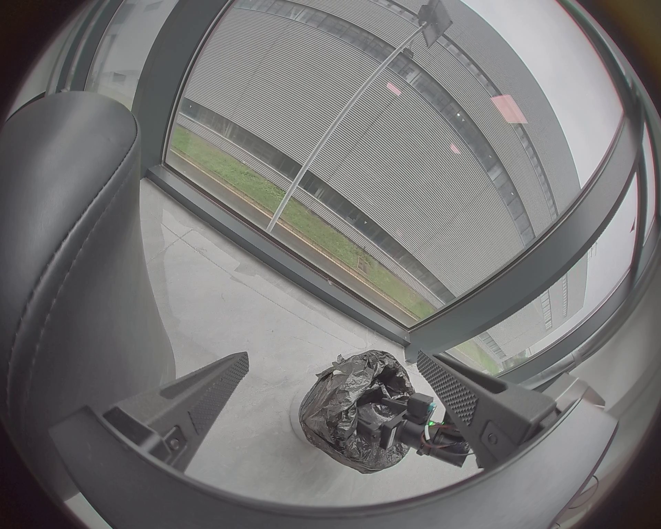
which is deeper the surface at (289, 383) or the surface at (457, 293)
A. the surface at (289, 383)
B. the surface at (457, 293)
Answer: B.
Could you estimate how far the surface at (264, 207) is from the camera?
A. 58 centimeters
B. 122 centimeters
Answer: A.
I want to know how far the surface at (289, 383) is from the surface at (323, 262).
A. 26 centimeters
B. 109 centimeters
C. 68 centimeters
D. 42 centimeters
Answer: D.
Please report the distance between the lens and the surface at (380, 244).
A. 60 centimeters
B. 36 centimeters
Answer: A.
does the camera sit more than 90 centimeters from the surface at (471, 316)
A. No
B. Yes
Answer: A.
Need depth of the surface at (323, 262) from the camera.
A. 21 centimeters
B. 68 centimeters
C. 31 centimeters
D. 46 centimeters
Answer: B.
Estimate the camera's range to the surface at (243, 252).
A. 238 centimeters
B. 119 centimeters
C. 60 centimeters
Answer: C.
